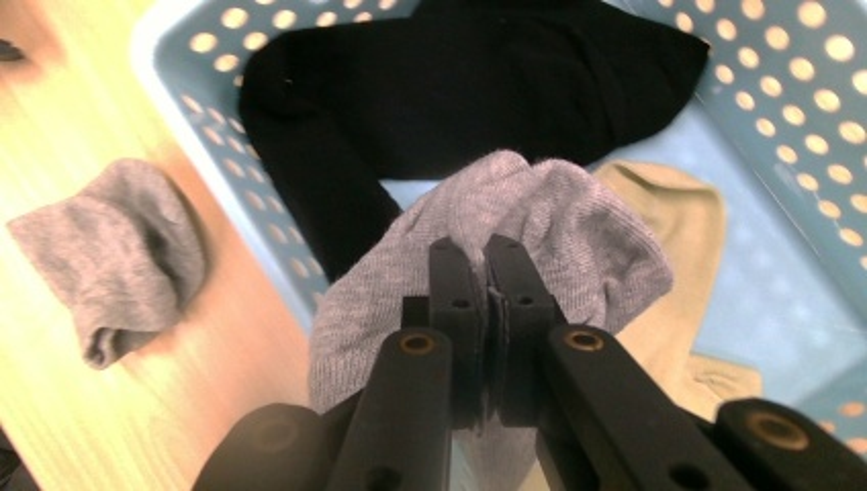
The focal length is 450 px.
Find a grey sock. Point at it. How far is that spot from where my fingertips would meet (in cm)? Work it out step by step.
Where the fingertips would meet: at (467, 271), depth ≈ 11.2 cm
Grey sock: at (109, 244), depth ≈ 21.8 cm
Ahead = object depth - fingertip depth = 21.8 - 11.2 = 10.6 cm
Right of the fingertips ≈ -16.9 cm
Down from the fingertips ≈ -0.7 cm
Straight-line distance = √(ahead² + right² + down²) = √(10.6² + (-16.9)² + (-0.7)²) = 20.0 cm
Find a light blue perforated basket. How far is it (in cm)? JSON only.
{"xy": [765, 138], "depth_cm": 20.0}
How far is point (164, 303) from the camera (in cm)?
21.5
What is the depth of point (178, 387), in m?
0.235
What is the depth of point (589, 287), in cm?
11.5
